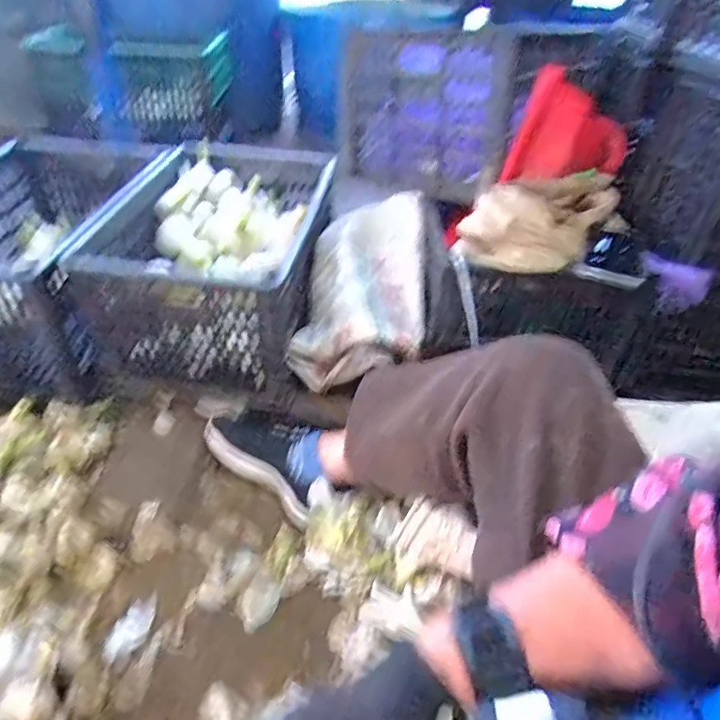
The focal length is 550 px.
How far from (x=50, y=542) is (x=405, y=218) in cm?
74.6

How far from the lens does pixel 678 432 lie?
0.82 metres

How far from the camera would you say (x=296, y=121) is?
1.77m

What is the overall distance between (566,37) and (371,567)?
965 mm

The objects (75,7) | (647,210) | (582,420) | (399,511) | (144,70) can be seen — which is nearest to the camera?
(582,420)

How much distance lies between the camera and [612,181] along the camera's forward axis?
2.840 ft

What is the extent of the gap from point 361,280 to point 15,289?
1.540ft

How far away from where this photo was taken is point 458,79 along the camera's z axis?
0.75 meters

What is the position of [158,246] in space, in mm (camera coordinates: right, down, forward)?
(-336, -189, 909)

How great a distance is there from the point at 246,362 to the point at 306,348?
91 mm

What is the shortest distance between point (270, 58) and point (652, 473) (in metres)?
1.74

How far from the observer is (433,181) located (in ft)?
2.93

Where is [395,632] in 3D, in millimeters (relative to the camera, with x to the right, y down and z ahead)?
(40, 306, 612)

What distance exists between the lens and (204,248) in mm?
924

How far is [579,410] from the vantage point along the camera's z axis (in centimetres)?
49.8

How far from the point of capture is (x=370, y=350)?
0.79m

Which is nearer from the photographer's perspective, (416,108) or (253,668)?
(253,668)

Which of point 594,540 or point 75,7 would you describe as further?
point 75,7

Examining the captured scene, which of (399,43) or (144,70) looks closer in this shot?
(399,43)

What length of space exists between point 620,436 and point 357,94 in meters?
0.66

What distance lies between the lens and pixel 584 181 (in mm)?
824

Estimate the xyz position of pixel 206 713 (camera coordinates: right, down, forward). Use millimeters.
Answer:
(-163, 375, 577)

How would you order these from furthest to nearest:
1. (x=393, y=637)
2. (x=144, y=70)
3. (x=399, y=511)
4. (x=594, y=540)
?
(x=144, y=70) > (x=399, y=511) > (x=393, y=637) > (x=594, y=540)
